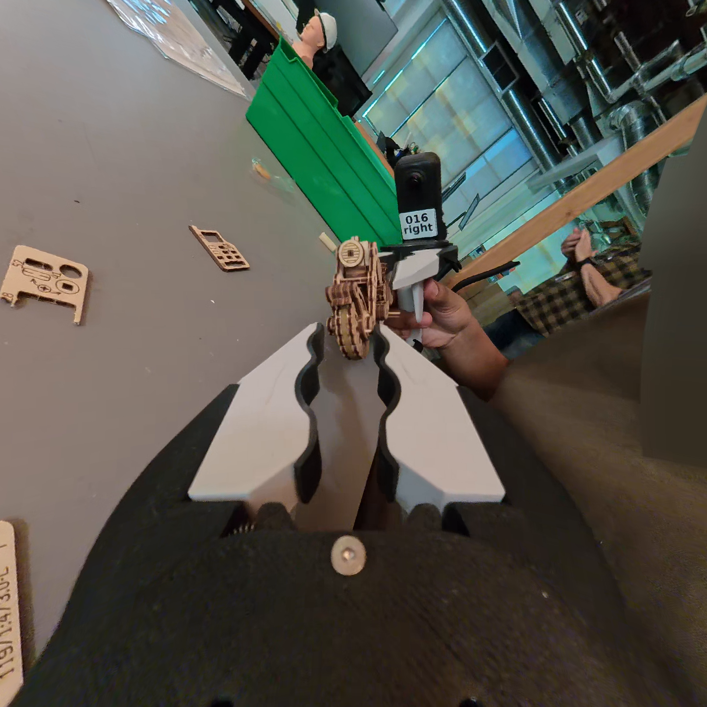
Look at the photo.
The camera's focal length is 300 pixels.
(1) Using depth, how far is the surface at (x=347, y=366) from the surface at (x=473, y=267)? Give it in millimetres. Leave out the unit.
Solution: 2646
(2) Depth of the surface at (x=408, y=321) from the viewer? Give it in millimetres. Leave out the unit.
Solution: 305
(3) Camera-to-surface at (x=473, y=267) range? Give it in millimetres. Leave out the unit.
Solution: 2575
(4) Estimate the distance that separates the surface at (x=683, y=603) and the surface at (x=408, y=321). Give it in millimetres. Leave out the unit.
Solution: 242
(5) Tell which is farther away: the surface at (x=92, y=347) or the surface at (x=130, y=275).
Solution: surface at (x=130, y=275)
